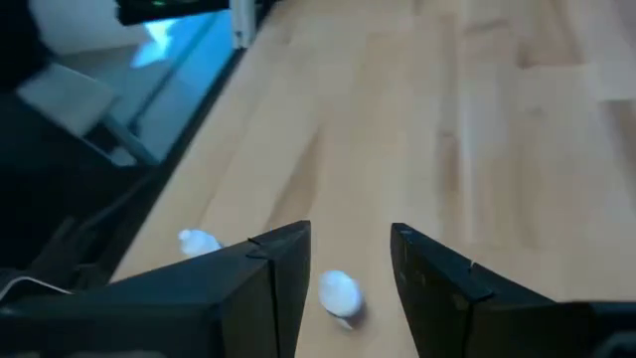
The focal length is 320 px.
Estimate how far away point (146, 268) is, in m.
0.220
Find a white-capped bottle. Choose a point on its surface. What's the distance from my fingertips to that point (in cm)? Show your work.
Where the fingertips would meet: pixel (355, 234), depth ≈ 10.9 cm
White-capped bottle: pixel (339, 294), depth ≈ 14.0 cm
Forward = object depth - fingertip depth = 14.0 - 10.9 = 3.1 cm
Right of the fingertips ≈ -0.4 cm
Down from the fingertips ≈ 3.2 cm
Total distance = √(forward² + right² + down²) = √(3.1² + (-0.4)² + 3.2²) = 4.5 cm
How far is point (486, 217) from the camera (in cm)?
18.3
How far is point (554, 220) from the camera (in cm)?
17.3
